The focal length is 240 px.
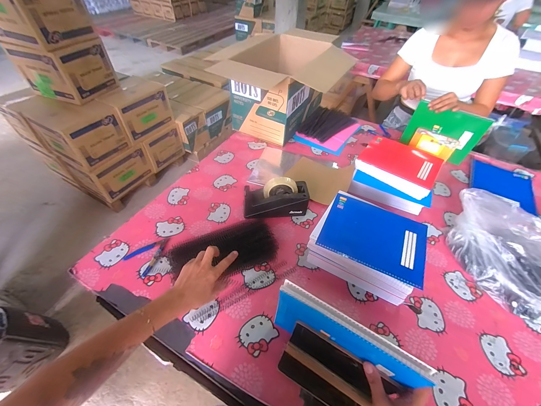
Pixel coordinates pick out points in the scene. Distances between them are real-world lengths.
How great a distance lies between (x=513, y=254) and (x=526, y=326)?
175 millimetres

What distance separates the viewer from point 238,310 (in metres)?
0.579

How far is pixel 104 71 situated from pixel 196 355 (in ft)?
6.692

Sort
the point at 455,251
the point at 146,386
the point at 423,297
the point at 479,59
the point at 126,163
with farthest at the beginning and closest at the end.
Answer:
1. the point at 126,163
2. the point at 146,386
3. the point at 479,59
4. the point at 455,251
5. the point at 423,297

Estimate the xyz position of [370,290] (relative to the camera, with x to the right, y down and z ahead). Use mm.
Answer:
(264, 231, 623)

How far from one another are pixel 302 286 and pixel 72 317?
65.51 inches

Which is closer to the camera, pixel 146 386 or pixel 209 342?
pixel 209 342

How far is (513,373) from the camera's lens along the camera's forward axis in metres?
0.516

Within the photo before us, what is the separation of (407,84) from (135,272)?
1.176 metres

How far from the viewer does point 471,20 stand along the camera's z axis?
0.894 m

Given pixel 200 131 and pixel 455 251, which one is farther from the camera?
pixel 200 131

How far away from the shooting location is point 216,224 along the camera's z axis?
0.757 metres

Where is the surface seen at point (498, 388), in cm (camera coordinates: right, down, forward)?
(47.8, 39.0, 49.7)

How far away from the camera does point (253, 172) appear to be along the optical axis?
93.3 cm

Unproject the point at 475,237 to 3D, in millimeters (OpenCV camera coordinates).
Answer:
(576, 96, 665)

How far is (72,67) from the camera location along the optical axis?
1516 mm

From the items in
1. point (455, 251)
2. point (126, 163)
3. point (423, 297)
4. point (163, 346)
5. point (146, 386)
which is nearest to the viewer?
point (163, 346)

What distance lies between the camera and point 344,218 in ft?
2.128

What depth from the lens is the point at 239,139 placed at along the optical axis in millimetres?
1074

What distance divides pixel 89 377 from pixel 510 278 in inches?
35.46

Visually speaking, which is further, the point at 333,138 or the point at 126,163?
the point at 126,163

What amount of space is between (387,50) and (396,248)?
7.597 feet

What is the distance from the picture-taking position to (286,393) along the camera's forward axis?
479mm
